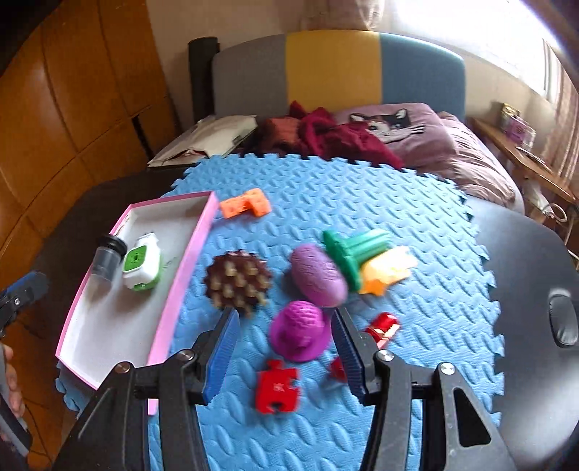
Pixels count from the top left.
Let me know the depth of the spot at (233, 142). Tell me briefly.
The depth of the spot at (233, 142) is 25.3 in.
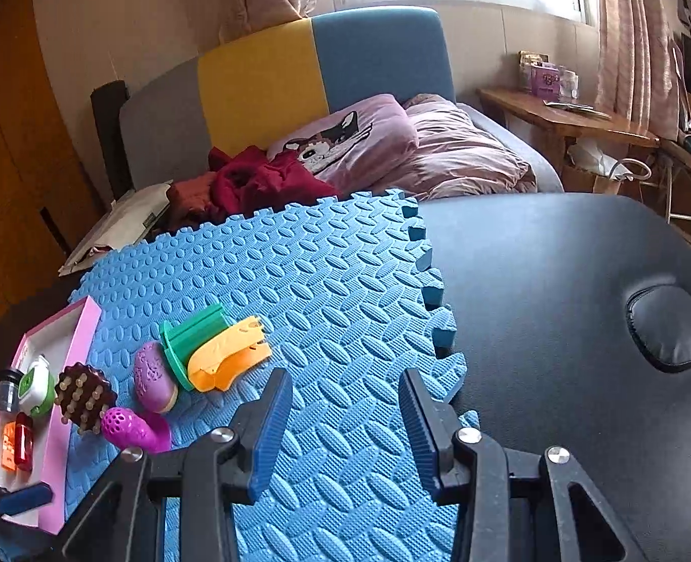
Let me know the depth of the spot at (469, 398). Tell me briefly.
The depth of the spot at (469, 398) is 7.2 in.
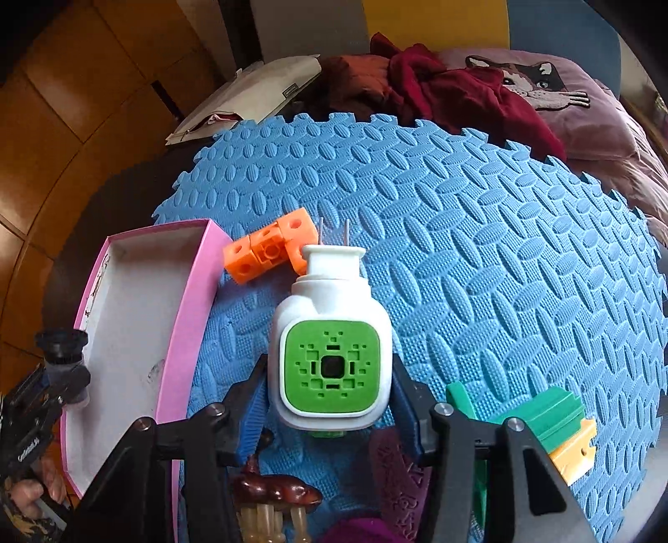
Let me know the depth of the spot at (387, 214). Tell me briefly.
The depth of the spot at (387, 214) is 6.4 in.
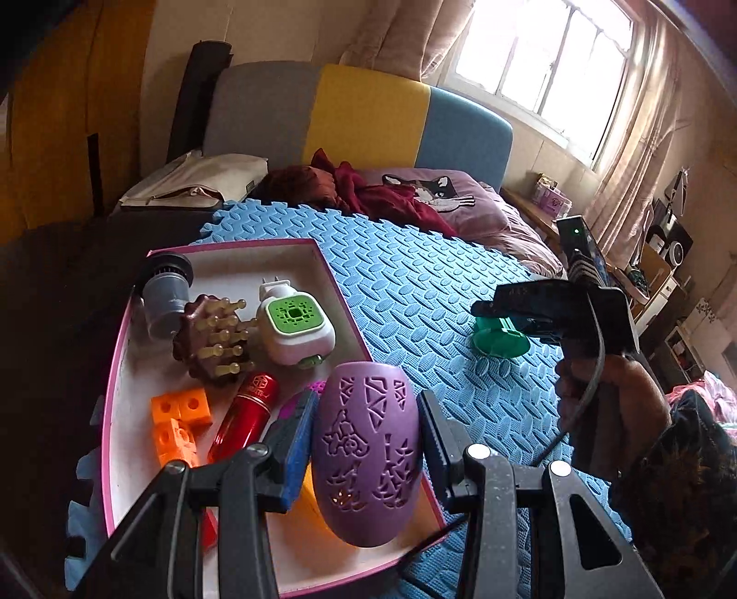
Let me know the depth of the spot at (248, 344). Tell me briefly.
The depth of the spot at (248, 344) is 7.9 in.
